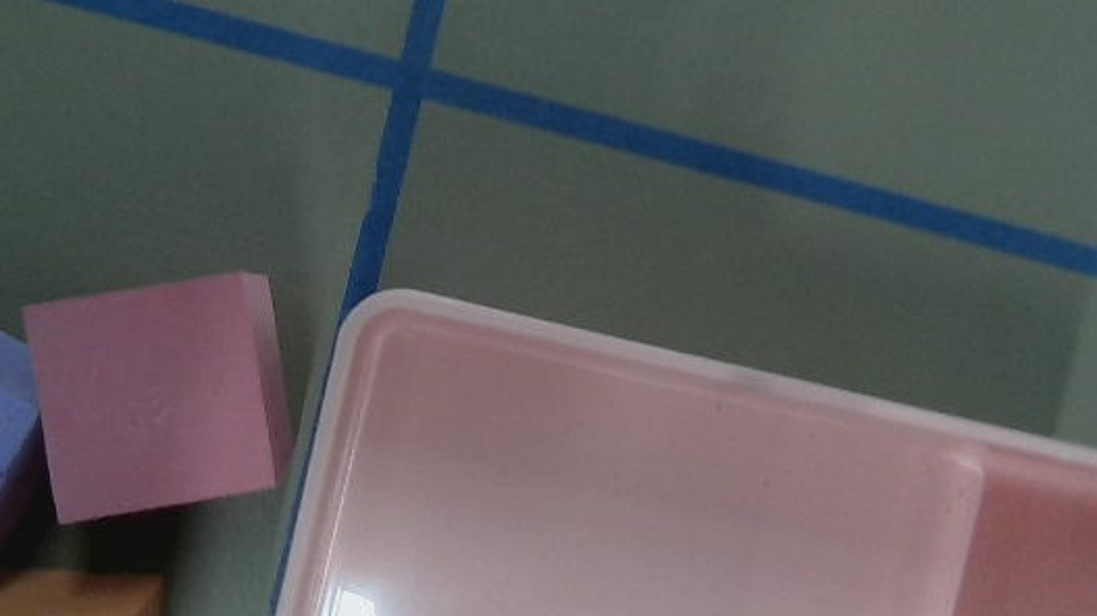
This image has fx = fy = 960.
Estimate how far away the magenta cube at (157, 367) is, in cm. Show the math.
Real size ~ 5.9 cm
Opposite edges: (144, 288), (180, 501)
Size in pixels = sqrt((180 - 144)**2 + (501 - 288)**2) = 216 px
Depth = focal length * real size / size in pixels = 960 * 5.9 / 216 = 26.2 cm
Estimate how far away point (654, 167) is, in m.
0.327
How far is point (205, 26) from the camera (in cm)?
31.4
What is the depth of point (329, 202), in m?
0.320
